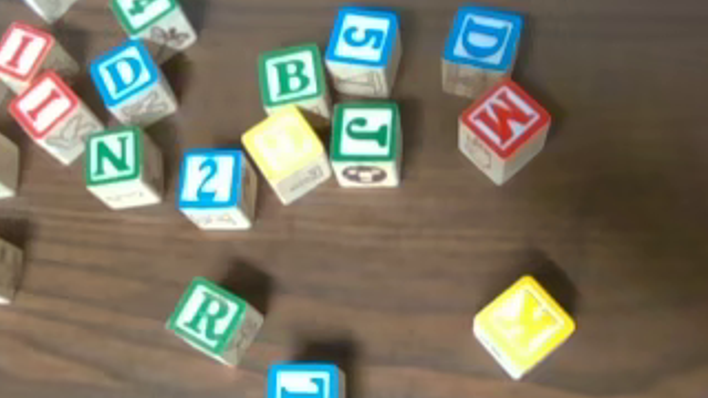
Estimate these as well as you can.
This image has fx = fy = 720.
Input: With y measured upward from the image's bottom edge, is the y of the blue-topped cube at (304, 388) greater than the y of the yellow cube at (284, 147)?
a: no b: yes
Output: a: no
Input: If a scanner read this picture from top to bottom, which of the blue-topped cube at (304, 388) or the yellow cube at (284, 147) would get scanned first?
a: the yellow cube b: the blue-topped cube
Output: a: the yellow cube
